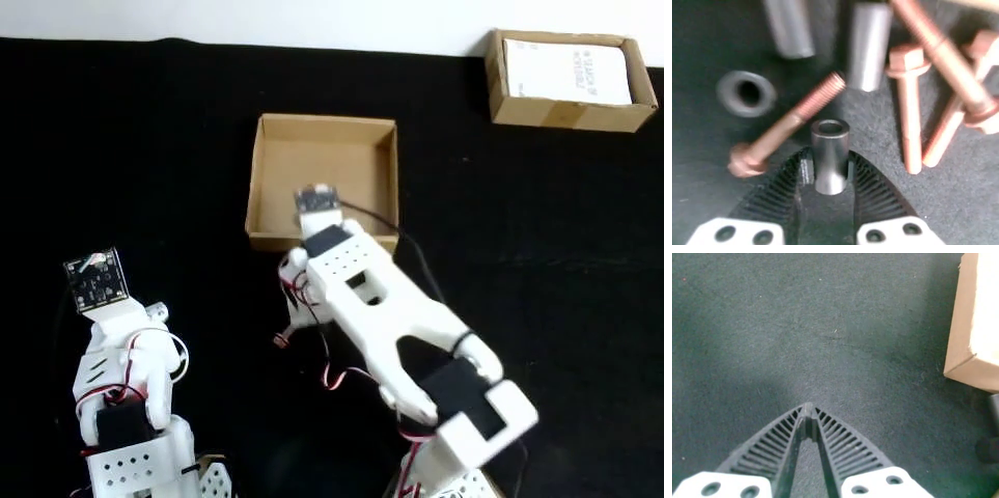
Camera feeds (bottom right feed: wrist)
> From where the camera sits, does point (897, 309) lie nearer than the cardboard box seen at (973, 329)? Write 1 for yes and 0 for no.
0
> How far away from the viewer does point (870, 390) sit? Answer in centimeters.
17.9 centimeters
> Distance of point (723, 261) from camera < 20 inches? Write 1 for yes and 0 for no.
1
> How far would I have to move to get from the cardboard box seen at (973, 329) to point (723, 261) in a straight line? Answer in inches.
8.5 inches
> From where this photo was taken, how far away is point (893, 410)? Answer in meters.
0.175 meters
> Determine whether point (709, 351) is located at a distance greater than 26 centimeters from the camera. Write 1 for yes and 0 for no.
0
